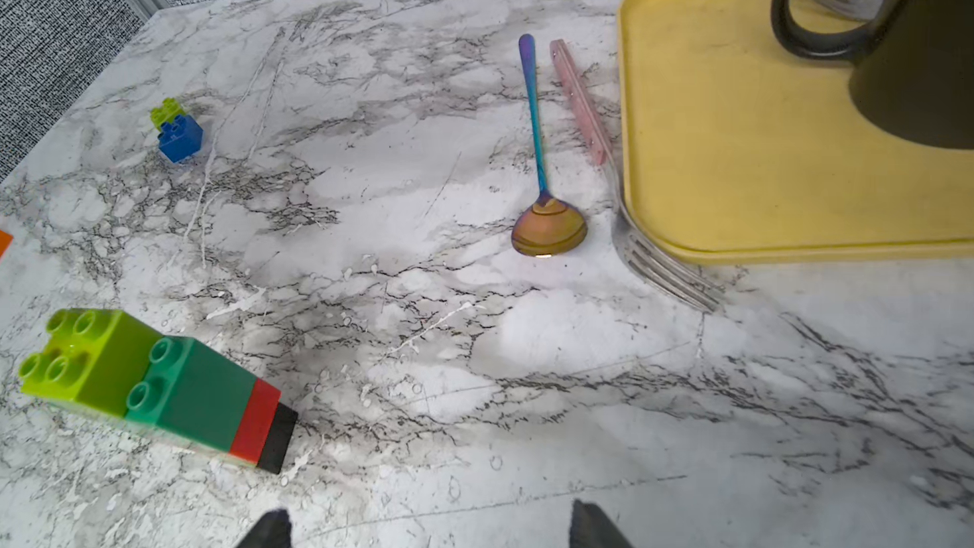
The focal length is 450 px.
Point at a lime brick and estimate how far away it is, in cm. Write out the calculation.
Position in the image: (91, 361)
Endpoints: (48, 341), (138, 380)
Apparent size = sqrt((138 - 48)^2 + (380 - 341)^2) = 98 px
True size: about 3.3 cm
Depth = focal length * true size / apparent size = 450 * 3.3 / 98 = 15.2 cm
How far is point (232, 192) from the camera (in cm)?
38.9
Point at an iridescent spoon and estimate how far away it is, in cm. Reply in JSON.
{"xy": [550, 229], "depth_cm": 23.6}
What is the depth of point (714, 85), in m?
0.264
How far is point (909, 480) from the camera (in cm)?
15.5
